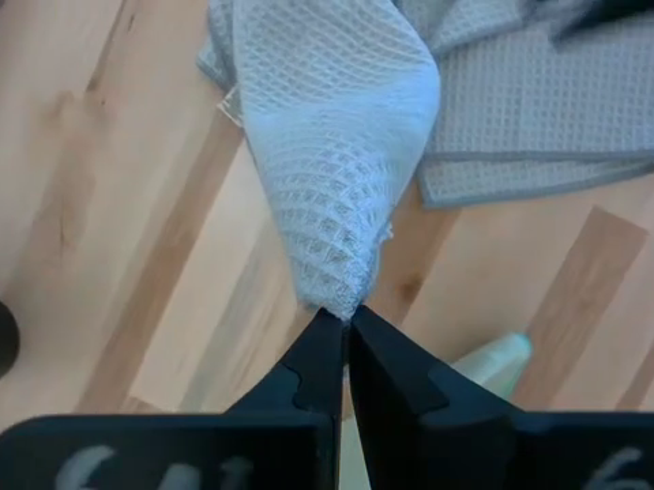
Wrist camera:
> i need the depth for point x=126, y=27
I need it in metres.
0.334 meters.
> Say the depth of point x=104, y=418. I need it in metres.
0.034 meters.
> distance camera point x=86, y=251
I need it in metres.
0.347 meters.
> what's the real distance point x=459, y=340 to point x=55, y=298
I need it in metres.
0.330 meters.
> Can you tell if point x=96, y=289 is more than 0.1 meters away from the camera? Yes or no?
Yes.
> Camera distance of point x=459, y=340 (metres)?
0.351 meters.
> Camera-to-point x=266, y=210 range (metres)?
0.343 meters.
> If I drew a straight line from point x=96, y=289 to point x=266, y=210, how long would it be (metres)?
0.156 meters.
